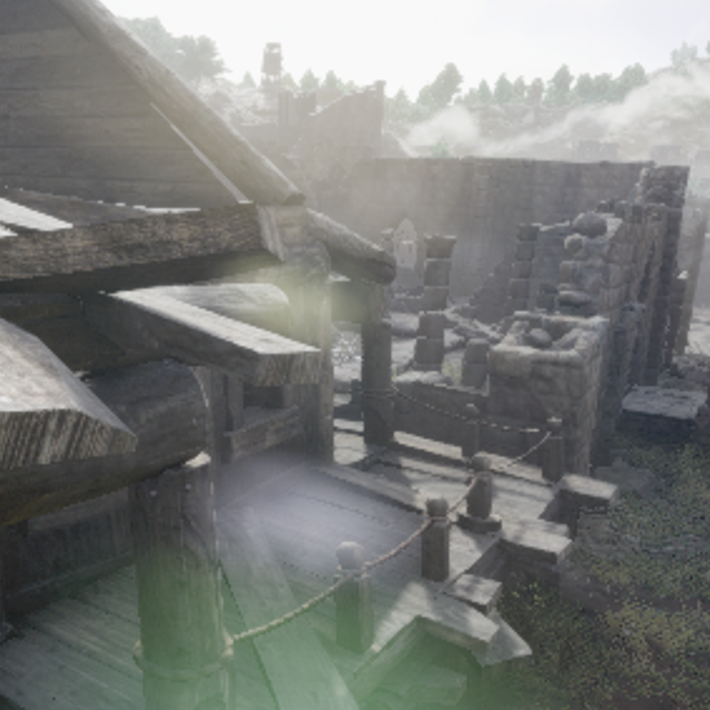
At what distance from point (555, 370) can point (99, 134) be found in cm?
699

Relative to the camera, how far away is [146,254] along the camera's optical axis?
91.9 inches

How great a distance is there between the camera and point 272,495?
28.2 feet

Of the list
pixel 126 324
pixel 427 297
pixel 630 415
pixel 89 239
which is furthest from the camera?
pixel 630 415

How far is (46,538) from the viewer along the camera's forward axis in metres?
5.93

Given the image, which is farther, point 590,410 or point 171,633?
point 590,410

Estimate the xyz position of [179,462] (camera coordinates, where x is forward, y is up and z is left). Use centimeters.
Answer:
(388, -54, 87)

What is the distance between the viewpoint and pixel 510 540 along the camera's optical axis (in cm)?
822

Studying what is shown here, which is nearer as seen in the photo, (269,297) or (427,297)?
(269,297)

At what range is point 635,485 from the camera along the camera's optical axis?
15797 mm

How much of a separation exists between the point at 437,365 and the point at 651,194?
12.6m

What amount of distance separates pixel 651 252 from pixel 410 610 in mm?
16111

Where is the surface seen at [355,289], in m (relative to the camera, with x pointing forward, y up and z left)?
(10.80, 0.85, 0.03)

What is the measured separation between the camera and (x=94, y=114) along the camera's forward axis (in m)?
9.69

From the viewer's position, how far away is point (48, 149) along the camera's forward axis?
10.1 m

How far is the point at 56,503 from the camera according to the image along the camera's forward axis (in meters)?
3.16

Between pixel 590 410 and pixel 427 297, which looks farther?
pixel 427 297

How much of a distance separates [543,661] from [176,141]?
280 inches

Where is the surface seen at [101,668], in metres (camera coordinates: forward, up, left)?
(5.13, -2.09, 1.69)

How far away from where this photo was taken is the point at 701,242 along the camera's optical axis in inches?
1492

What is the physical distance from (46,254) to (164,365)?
145 centimetres

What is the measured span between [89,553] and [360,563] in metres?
2.30

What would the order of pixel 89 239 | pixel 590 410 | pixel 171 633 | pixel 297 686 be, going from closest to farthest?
pixel 89 239
pixel 171 633
pixel 297 686
pixel 590 410
